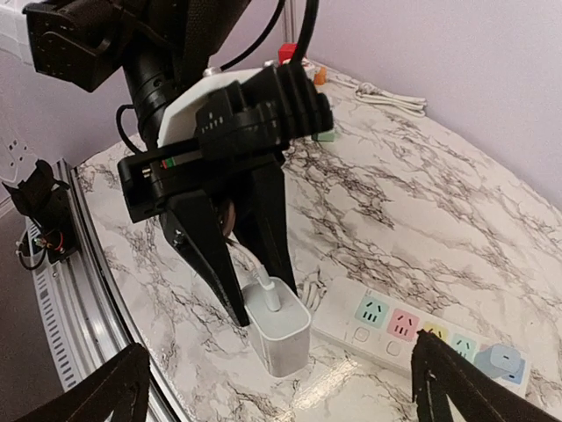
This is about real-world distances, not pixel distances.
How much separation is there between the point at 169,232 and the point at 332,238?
300mm

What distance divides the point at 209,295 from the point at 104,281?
0.176 metres

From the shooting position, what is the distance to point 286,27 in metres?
0.820

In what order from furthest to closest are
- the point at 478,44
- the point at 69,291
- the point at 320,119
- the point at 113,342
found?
the point at 478,44 > the point at 69,291 > the point at 113,342 > the point at 320,119

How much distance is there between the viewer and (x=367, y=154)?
0.543m

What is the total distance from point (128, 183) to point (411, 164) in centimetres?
50.7

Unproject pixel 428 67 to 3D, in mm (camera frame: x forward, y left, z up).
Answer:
(560, -340, 311)

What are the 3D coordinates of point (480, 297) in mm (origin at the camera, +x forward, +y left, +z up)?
(350, -295, -126)

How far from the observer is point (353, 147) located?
559 millimetres

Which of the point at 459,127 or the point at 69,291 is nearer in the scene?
the point at 69,291

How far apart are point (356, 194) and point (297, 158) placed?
131 millimetres

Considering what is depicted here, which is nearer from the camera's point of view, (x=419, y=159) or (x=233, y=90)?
(x=233, y=90)

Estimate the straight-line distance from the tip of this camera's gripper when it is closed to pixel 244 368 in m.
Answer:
0.275

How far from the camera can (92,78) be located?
165mm

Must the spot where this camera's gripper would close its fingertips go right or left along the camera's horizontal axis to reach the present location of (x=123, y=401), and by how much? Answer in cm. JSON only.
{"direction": "left", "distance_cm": 5.0}

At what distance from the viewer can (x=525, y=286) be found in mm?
346

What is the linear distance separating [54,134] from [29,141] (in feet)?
0.215

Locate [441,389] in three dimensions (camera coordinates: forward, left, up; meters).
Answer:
(0.072, -0.051, -0.055)

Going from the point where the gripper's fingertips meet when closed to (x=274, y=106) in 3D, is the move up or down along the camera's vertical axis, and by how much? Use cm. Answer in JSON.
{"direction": "up", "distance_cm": 8.2}

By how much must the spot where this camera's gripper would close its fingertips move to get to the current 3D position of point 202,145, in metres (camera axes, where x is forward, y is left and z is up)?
(0.022, 0.029, 0.077)

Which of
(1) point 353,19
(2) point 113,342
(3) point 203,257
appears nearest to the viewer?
(3) point 203,257

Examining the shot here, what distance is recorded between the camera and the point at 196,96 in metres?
0.109

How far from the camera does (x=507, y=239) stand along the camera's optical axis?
40.1cm

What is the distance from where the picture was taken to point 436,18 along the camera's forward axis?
1.546 ft

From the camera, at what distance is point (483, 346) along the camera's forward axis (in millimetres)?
281

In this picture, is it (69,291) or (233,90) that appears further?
(69,291)

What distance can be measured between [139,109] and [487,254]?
0.492 m
